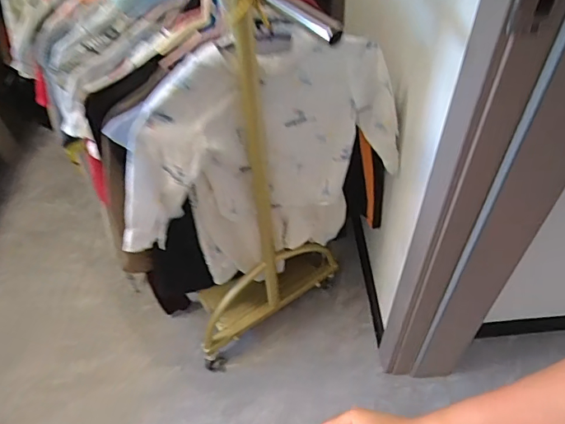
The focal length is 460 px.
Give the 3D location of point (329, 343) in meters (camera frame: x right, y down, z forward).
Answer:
(0.114, 0.316, 1.132)

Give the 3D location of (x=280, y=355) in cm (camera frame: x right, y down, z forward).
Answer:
(-0.3, 33.9, 112.3)

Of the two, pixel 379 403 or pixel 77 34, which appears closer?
pixel 77 34

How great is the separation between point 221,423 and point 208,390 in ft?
0.26

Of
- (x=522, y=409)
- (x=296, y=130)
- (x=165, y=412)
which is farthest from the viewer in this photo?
(x=165, y=412)

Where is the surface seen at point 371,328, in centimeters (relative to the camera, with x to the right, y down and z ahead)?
(21.6, 27.9, 113.1)

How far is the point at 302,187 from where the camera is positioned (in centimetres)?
83.4

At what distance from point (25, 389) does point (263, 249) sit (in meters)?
0.61

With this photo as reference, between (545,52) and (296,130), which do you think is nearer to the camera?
(545,52)

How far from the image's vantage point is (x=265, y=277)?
41.30 inches

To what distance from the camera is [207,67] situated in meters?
0.60

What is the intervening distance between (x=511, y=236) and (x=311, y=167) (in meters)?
0.34

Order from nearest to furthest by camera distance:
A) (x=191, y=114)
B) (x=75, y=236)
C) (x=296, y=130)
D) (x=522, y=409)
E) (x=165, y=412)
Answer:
(x=522, y=409), (x=191, y=114), (x=296, y=130), (x=165, y=412), (x=75, y=236)

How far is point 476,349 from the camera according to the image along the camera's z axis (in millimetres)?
1075

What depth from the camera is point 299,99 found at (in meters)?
0.70

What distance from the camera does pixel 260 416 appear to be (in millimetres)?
1034

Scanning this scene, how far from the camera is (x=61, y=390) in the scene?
106.1cm

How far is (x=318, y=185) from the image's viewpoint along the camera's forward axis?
839 millimetres

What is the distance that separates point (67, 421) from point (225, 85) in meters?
0.83

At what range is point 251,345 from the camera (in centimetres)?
113.9

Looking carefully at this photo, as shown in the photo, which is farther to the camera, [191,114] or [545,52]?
[191,114]

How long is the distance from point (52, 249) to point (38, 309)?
181 millimetres

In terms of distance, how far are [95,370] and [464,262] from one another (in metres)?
0.85
